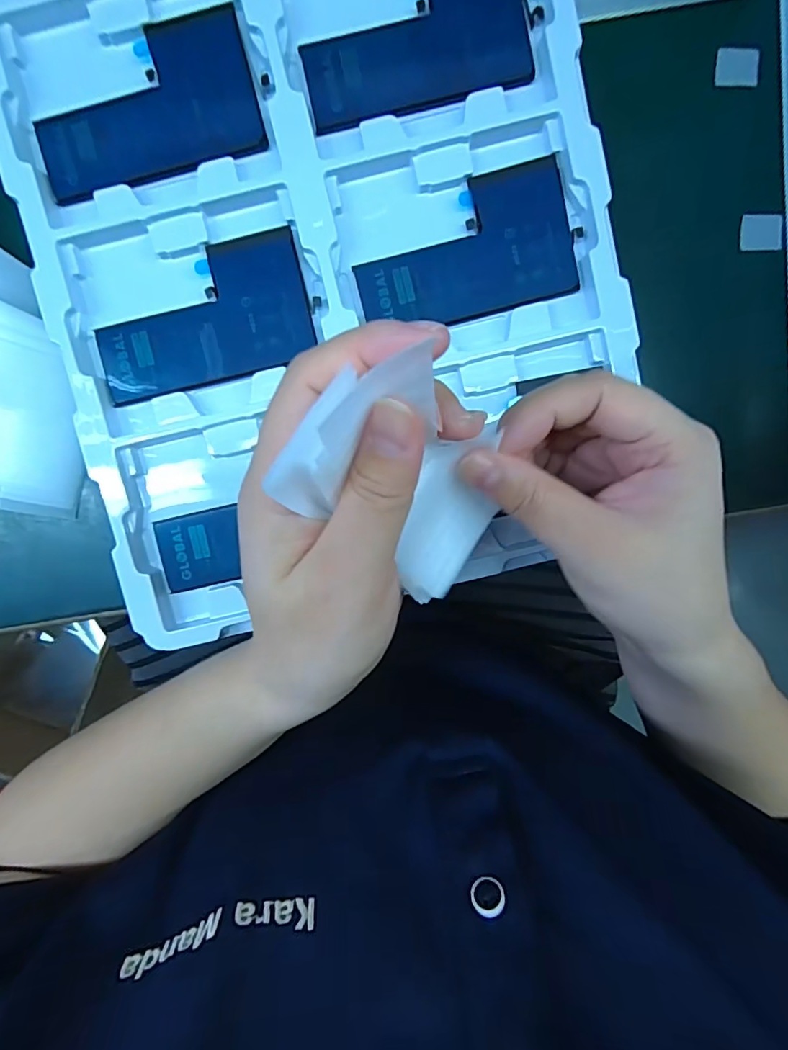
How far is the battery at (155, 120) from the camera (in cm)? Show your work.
Edge pixels: (36, 136), (252, 76)
Physical size ≈ 10.9 cm
Size in the image = √((252 - 36)² + (136 - 76)²) = 224 px
Focal length ≈ 480 px
Depth = focal length · physical size / size in the image = 480 · 10.9 / 224 = 23.4 cm
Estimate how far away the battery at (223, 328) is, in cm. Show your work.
Edge pixels: (95, 342), (306, 291)
Physical size ≈ 10.9 cm
Size in the image = √((306 - 95)² + (342 - 291)²) = 217 px
Depth = focal length · physical size / size in the image = 480 · 10.9 / 217 = 24.1 cm
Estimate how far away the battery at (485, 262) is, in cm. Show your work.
Edge pixels: (355, 279), (569, 222)
Physical size ≈ 11.0 cm
Size in the image = √((569 - 355)² + (279 - 222)²) = 221 px
Depth = focal length · physical size / size in the image = 480 · 11.0 / 221 = 23.9 cm
